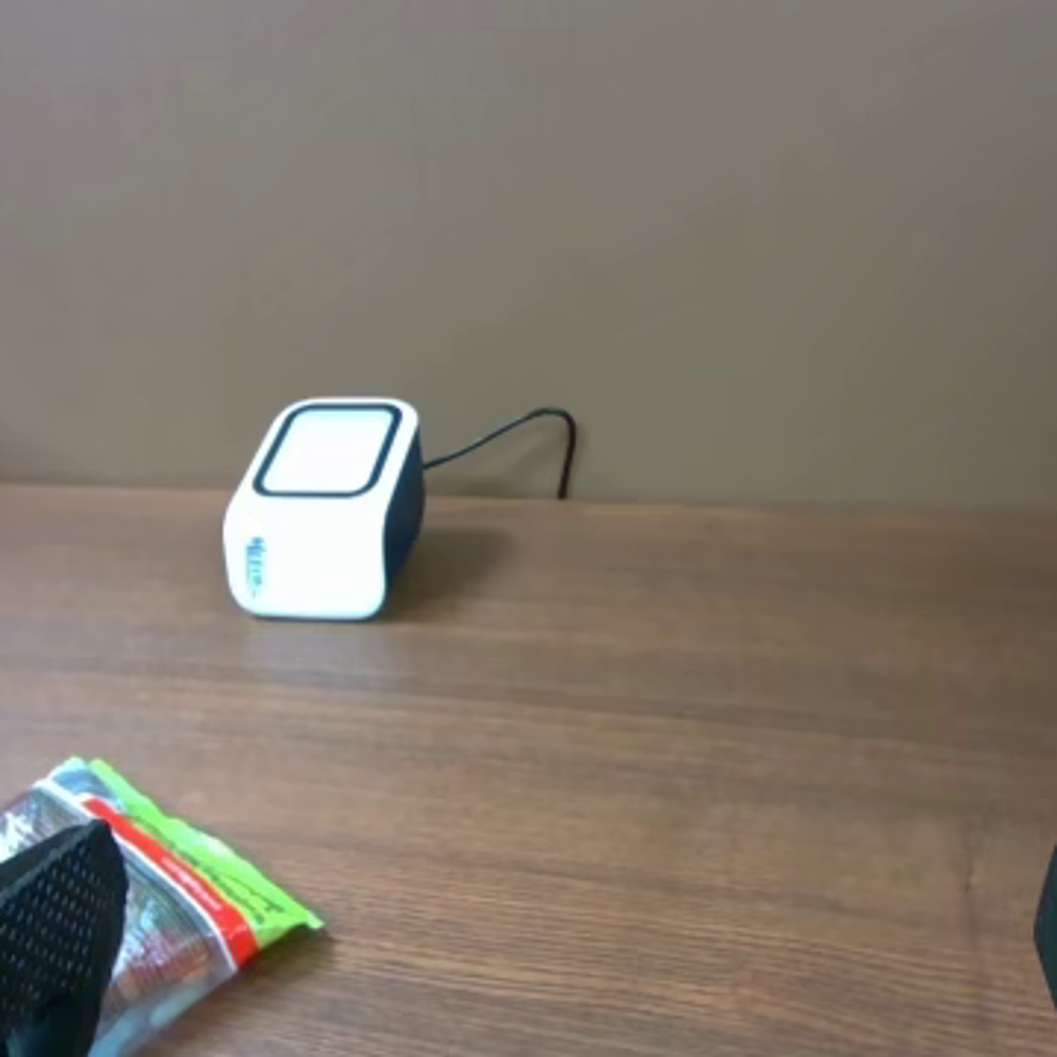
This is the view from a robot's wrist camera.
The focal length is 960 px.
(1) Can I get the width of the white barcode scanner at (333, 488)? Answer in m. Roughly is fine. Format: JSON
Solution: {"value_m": 0.10}
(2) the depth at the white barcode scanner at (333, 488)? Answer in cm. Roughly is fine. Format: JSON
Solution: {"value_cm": 51}
